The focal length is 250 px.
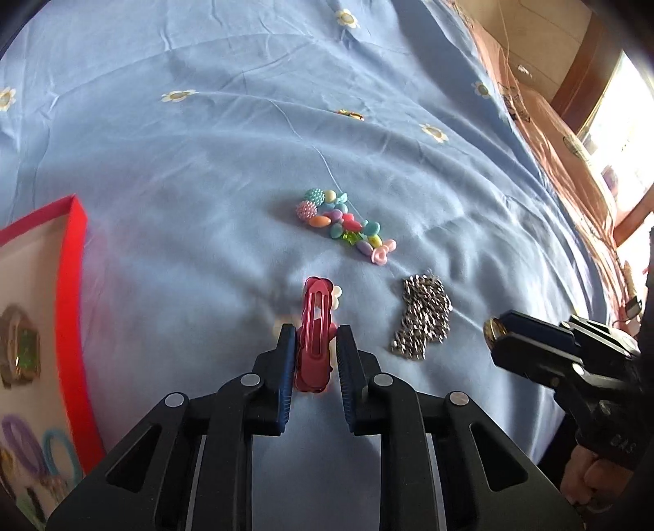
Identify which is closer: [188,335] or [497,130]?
[188,335]

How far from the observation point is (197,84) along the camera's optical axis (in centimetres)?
22.9

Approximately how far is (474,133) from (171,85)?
51.6 centimetres

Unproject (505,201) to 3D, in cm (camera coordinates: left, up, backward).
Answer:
(-22.5, 7.9, -22.9)

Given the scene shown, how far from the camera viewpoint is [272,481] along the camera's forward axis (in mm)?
83

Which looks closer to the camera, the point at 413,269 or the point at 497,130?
the point at 413,269

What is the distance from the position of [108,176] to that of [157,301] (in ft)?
0.435

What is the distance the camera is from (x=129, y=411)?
86 mm

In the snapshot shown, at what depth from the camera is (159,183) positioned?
0.509 feet

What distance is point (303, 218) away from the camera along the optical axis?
0.529ft

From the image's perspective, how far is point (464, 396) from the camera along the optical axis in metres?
0.065

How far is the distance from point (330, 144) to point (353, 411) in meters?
0.201

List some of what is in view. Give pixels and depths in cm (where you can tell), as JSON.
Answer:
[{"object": "piled silver chain", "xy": [425, 316]}, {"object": "blue bedsheet", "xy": [204, 143], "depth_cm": 17.4}, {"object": "pink hair clip", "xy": [313, 326], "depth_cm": 12.0}, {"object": "small white flower charm", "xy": [335, 295], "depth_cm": 13.6}, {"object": "open red jewelry box", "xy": [75, 286]}]

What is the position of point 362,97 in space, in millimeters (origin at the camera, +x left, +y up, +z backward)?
(-67, 241, -291)

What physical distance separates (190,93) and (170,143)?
0.375 ft

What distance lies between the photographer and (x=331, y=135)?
207mm

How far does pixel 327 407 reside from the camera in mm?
109

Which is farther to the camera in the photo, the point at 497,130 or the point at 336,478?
the point at 497,130
